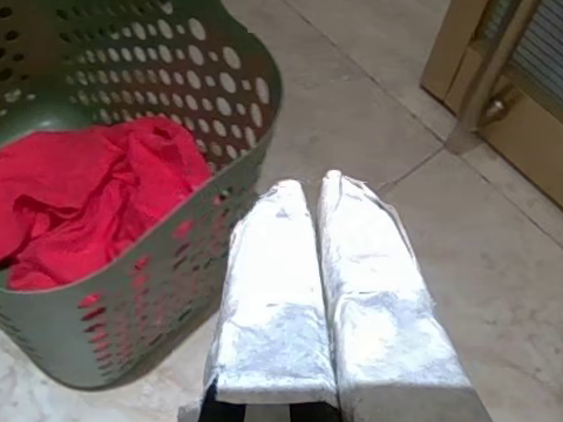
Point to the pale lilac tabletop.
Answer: not in view
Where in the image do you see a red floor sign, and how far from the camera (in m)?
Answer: not in this picture
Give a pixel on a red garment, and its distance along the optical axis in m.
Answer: <83, 195>, 0.718 metres
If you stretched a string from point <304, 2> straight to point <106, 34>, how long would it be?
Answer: 0.366 metres
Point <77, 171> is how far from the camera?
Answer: 0.750 metres
